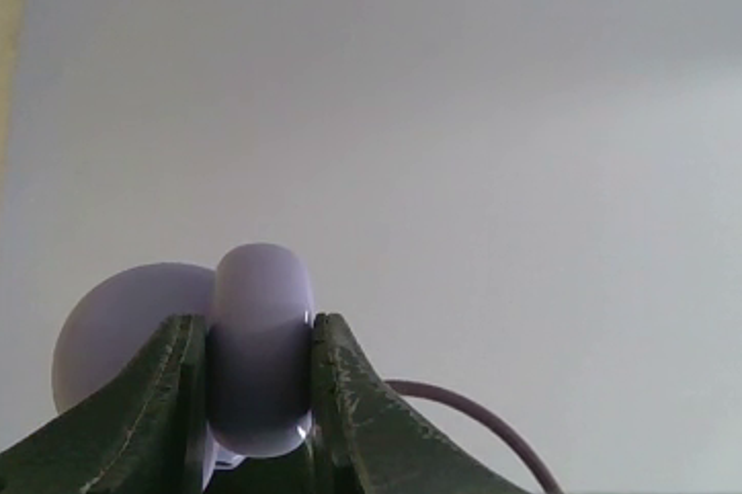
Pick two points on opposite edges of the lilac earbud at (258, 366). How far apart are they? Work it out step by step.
Real size ≈ 3.8 cm
Edge pixels: (255, 456), (263, 245)
Size in the image = √((263 - 255)² + (456 - 245)²) = 211 px
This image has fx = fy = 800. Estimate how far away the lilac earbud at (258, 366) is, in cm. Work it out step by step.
Depth = focal length · real size / size in the image = 800 · 3.8 / 211 = 14.4 cm
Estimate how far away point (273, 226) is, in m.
0.787
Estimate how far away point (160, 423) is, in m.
0.094
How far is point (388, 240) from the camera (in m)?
0.805
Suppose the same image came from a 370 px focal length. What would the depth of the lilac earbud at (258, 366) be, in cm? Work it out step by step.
Depth = focal length · real size / size in the image = 370 · 3.8 / 211 = 6.7 cm
